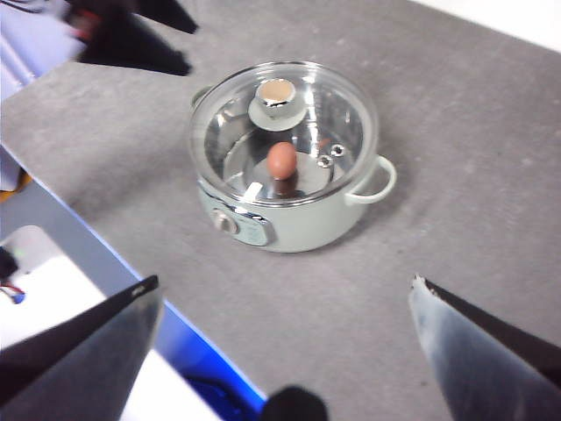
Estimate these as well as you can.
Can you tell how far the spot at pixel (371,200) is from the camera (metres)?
0.45m
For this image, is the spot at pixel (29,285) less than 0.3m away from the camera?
no
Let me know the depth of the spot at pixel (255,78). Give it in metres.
0.55m
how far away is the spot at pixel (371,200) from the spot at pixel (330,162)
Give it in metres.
0.14m
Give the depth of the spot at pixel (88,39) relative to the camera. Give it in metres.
0.35m
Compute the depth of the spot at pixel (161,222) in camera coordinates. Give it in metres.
0.59m
